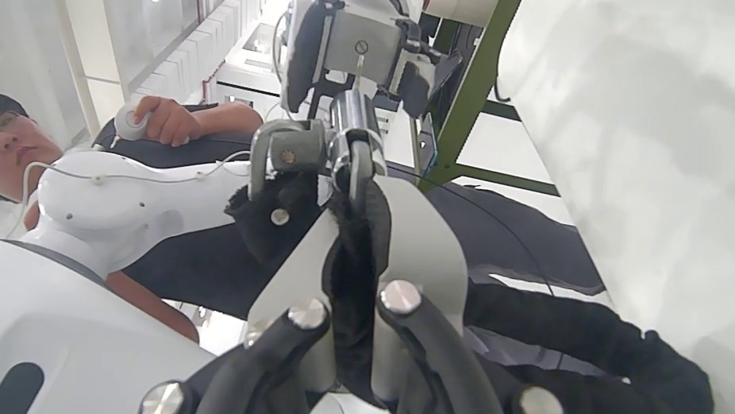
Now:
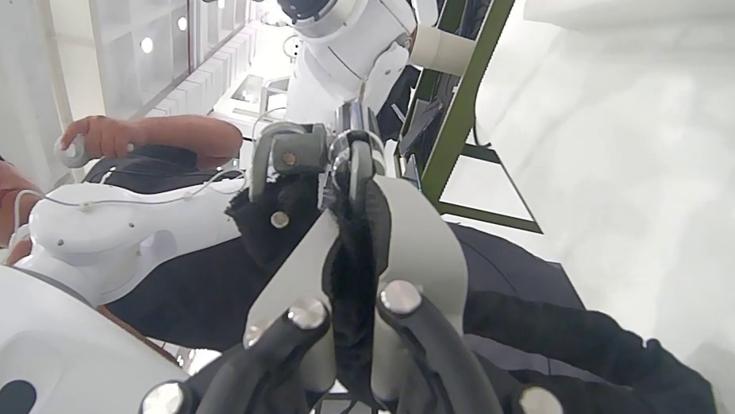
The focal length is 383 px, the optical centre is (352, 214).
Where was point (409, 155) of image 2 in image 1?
[425, 114]
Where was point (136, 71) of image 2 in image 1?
[145, 21]
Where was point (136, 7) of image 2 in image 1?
out of view
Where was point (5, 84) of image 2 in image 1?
[14, 39]
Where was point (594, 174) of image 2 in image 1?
[629, 149]
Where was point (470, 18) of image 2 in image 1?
out of view
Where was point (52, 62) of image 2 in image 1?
[60, 14]
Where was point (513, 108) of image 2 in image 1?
[540, 68]
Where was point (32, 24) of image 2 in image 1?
out of view
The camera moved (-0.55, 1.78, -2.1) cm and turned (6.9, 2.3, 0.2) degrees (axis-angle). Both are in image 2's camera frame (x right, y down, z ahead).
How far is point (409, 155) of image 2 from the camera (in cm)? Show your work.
Same point in image 1: (425, 114)
Lens distortion: small
Without the rotation = (425, 114) rotated by (-6.9, -2.3, -0.2) degrees = (407, 162)
Shift in y = 162 - 155 = 7 px, too small to triangulate
Depth by eye ≈ 94.7 cm
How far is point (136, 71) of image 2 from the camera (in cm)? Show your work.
Same point in image 1: (145, 21)
Lens distortion: small
Without the rotation = (145, 21) rotated by (-6.9, -2.3, -0.2) degrees = (135, 73)
Shift in y = 73 - 71 = 2 px, too small to triangulate
Depth by eye ≈ 541.5 cm
